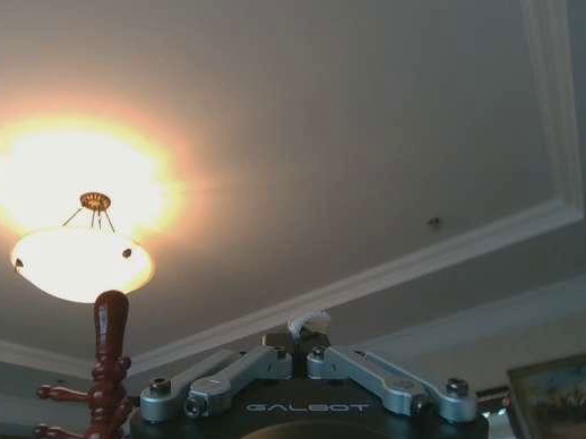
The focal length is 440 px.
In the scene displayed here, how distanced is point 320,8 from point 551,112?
1.151 m

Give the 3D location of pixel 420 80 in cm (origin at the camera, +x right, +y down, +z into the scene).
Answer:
(49.4, -54.0, 177.6)

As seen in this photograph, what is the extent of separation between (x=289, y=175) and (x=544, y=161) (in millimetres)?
1298

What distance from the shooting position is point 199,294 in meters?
3.062

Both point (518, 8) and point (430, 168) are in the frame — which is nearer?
point (518, 8)

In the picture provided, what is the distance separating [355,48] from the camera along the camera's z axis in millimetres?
1615

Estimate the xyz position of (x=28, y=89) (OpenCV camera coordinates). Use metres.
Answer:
(-0.960, -0.472, 1.573)

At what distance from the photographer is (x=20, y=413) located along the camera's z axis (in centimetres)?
412.1

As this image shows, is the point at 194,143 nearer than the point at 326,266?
Yes

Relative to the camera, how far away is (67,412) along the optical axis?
4521mm

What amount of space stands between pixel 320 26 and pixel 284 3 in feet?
0.493

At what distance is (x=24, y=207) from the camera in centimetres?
208.4

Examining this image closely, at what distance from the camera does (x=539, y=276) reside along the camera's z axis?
3156 mm

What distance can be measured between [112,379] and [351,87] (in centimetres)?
133.2

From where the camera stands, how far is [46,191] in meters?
2.014

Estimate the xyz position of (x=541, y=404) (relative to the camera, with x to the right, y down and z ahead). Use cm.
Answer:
(171.1, 127.9, 306.8)

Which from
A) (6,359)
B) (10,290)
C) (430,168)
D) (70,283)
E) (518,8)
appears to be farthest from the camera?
(6,359)

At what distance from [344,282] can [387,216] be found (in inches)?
29.94

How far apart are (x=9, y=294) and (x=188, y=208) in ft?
4.904

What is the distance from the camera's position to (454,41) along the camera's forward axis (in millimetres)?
1647

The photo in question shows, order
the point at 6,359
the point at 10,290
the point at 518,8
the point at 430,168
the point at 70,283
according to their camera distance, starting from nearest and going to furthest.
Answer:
the point at 518,8
the point at 70,283
the point at 430,168
the point at 10,290
the point at 6,359

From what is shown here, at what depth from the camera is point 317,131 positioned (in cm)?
192.9

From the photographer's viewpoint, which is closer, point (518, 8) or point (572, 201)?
point (518, 8)
